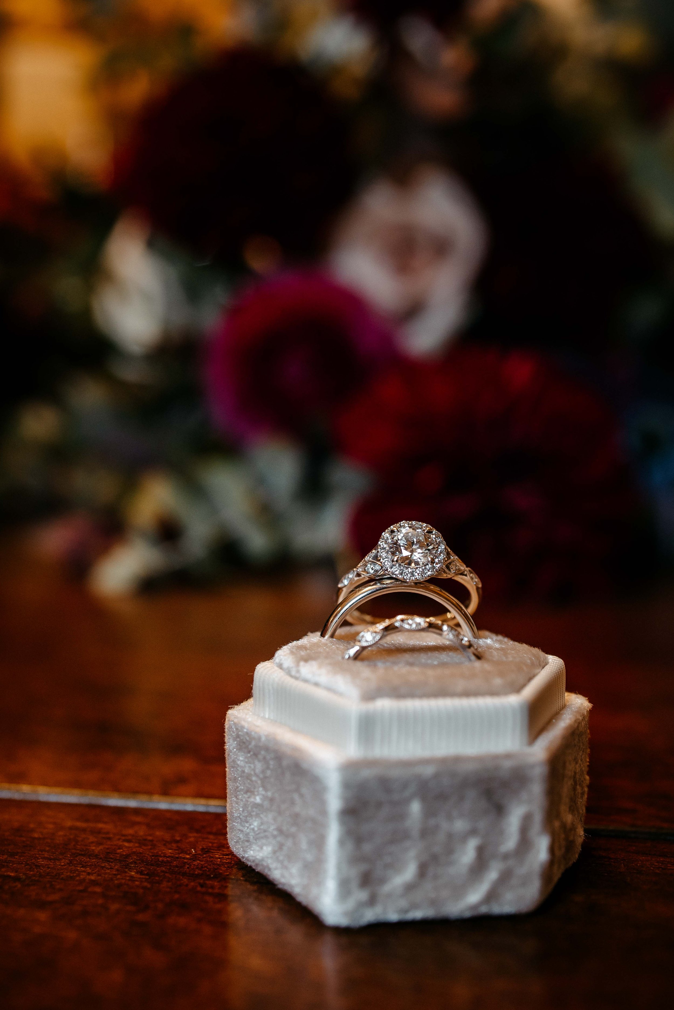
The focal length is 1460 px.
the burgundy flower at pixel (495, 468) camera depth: 38.7 cm.
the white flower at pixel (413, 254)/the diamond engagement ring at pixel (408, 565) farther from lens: The white flower.
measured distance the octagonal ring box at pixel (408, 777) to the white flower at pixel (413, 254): 31.0 cm.
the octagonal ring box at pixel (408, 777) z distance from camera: 20.0 cm.
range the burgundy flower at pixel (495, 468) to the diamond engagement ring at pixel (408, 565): 16.5 cm.
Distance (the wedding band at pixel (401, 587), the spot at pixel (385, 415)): 16.5 cm.
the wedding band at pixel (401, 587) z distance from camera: 22.4 cm.
